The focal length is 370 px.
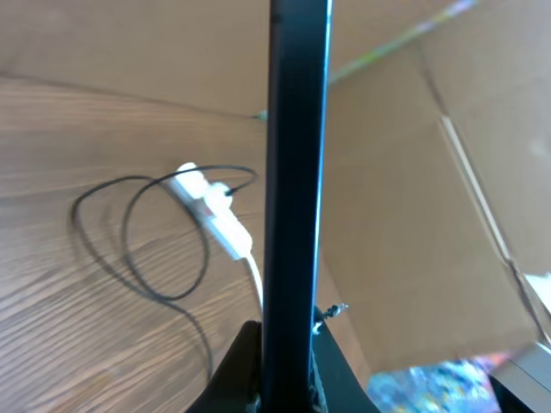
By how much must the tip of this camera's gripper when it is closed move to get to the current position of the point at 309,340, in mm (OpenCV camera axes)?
(9, -9, -26)

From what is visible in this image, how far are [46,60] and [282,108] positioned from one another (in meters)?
0.535

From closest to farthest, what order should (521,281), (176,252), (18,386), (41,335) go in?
(18,386), (41,335), (176,252), (521,281)

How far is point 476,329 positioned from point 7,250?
40.07 inches

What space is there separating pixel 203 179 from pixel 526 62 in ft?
2.529

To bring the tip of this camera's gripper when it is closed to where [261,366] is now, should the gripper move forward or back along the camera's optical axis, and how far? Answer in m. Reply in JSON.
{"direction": "back", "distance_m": 0.024}

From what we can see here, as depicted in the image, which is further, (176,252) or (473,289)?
(473,289)

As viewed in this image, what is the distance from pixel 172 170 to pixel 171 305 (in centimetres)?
24.7

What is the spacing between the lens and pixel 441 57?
0.915m

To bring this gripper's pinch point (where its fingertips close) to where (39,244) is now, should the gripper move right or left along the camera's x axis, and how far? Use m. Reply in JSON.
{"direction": "left", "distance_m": 0.269}

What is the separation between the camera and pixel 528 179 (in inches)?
34.44

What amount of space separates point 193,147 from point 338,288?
0.600 m

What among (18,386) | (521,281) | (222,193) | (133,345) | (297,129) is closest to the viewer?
(297,129)

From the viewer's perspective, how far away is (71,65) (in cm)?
50.7

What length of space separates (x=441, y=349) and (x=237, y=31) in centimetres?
92.2

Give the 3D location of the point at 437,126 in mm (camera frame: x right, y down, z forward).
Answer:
(406, -200, 938)

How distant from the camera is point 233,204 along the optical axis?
794mm

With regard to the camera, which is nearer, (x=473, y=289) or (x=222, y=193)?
(x=222, y=193)

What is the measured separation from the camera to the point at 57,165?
1.577 feet

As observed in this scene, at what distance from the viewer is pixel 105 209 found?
0.517 m

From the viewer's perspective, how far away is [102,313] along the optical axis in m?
0.455

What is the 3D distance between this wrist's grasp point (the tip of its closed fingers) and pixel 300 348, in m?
0.028

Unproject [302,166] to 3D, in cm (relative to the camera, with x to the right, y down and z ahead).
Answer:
(0.5, -0.7, 6.4)

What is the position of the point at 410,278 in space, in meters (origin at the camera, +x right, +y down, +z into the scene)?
(0.361, 0.192, 1.004)

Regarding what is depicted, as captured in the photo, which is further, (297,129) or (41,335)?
(41,335)

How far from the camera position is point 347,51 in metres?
0.884

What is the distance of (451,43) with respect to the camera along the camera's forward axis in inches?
35.49
